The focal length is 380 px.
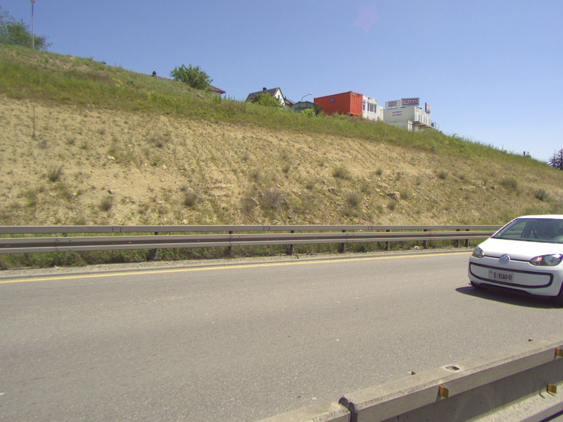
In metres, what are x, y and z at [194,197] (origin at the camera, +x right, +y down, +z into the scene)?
(-3.43, -0.51, 15.00)

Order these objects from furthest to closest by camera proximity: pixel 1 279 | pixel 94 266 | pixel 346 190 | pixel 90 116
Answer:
pixel 346 190 > pixel 90 116 > pixel 94 266 > pixel 1 279

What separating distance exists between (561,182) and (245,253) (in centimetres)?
4104

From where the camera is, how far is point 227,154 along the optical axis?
750 inches

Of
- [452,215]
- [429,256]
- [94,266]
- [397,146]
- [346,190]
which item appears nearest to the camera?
[94,266]

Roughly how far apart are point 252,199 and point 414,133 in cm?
2369

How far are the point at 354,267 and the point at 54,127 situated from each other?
14.1 metres

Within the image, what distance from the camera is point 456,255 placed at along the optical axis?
12221 millimetres

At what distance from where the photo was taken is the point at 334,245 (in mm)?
12566

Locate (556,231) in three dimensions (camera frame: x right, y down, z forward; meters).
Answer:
(5.91, 0.42, 8.27)

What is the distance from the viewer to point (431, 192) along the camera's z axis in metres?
24.4

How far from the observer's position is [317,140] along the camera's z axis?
25.3 m

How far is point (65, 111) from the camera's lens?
17.4 m

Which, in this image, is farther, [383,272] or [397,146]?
[397,146]

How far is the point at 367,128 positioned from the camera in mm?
30877

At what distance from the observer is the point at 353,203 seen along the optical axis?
63.3 ft

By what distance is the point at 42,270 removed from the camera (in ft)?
25.0

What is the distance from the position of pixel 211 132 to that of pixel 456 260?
1421 centimetres

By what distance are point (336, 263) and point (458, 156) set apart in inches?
1117

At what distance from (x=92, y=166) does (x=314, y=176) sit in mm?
10835

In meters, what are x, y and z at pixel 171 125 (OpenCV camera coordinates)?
(-5.76, -4.30, 19.87)

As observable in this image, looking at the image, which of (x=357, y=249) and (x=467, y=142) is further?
(x=467, y=142)

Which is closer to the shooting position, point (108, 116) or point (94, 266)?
point (94, 266)
